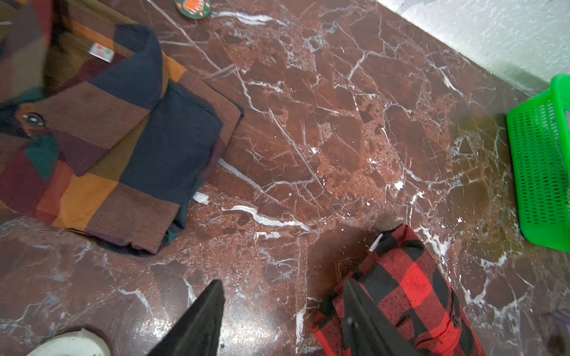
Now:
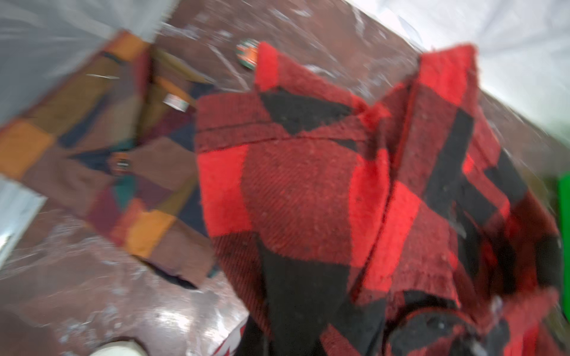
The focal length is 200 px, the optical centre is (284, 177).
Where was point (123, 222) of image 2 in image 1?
[48, 192]
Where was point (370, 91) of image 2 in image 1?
[325, 39]
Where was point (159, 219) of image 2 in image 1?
[97, 185]
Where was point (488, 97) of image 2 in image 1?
[438, 41]
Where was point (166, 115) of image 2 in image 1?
[87, 64]
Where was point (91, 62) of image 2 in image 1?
out of view
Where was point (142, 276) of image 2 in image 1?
[88, 256]
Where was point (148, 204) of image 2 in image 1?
[78, 167]
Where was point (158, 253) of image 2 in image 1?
[100, 222]
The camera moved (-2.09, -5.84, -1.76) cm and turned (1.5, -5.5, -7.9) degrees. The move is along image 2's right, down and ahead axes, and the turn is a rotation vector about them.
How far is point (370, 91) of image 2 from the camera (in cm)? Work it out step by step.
In image 1: (325, 39)
Lens distortion: small, but non-square pixels can throw off triangulation
Depth by eye ≈ 38.3 cm
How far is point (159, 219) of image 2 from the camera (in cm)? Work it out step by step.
In image 1: (97, 185)
Lens distortion: small
Without the rotation = (97, 185) rotated by (-1.5, 5.5, 7.9) degrees = (130, 167)
Disparity in y = 167 - 219 = -52 px
Pixels from centre = 167 - 177 = -10 px
Depth = (focal length × move down - pixels from centre × move ahead) / disparity = (200 × (-5.84) - (-10) × (-1.76)) / (-52) = (-1168 - 17.6) / (-52) = -1185.6 / (-52) = 22.8 cm
